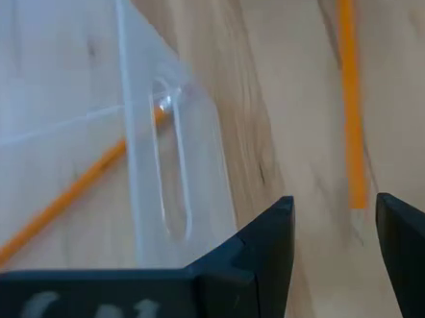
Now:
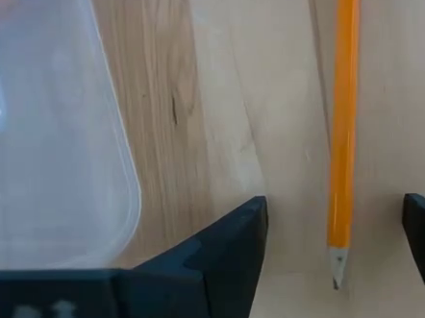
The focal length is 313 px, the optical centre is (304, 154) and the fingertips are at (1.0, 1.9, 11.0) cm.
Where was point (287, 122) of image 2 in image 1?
[340, 175]
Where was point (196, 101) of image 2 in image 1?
[276, 166]
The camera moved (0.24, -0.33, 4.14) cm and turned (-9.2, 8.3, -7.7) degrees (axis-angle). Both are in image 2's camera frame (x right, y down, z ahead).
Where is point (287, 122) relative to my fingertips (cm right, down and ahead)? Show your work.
In image 1: (340, 175)
Lens distortion: small
Without the rotation = (340, 175) rotated by (9.2, -8.3, 7.7) degrees = (295, 126)
Parallax in x = 295 − 287 = 8 px, too small to triangulate
Depth by eye ≈ 10.4 cm
Right of the camera = (x − centre x) × depth / focal length = (287 − 304) × 10.4 / 313 = -0.6 cm
Down from the camera = (y − centre y) × depth / focal length = (122 − 154) × 10.4 / 313 = -1.1 cm
From the fingertips = (right, down, depth) − fingertips = (-0.6, -1.1, 10.4) − (1.0, 1.9, 11.0) = (-1.6, -3.0, -0.6) cm
If I closed now, would that point be between the fingertips? no
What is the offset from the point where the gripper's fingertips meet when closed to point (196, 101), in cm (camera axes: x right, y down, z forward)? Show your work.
In image 1: (276, 166)
Lens distortion: small
Without the rotation = (276, 166) rotated by (9.2, -8.3, 7.7) degrees = (231, 108)
Parallax in x = 231 − 196 = 35 px
Pixels from centre = 231 − 304 = -73 px
Depth = (focal length × move right − pixels from centre × move ahead) / parallax = (313 × 0.24 − (-73) × 4.14) / 35 = (75.12 − (-302.22)) / 35 = 377.34 / 35 = 10.8 cm
Right of the camera = (x − centre x) × depth / focal length = (196 − 304) × 10.8 / 313 = -3.7 cm
Down from the camera = (y − centre y) × depth / focal length = (101 − 154) × 10.8 / 313 = -1.8 cm
From the fingertips = (right, down, depth) − fingertips = (-3.7, -1.8, 10.8) − (1.0, 1.9, 11.0) = (-4.7, -3.7, -0.2) cm
If I closed now, would that point be between the fingertips? no
